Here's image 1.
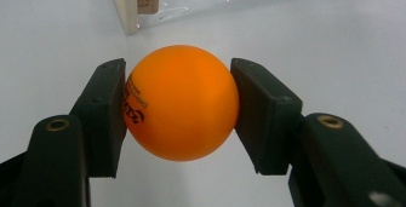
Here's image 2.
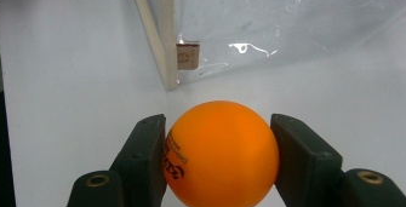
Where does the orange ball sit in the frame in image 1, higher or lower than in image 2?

higher

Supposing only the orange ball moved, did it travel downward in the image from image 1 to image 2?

yes

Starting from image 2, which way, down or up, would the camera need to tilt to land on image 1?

down

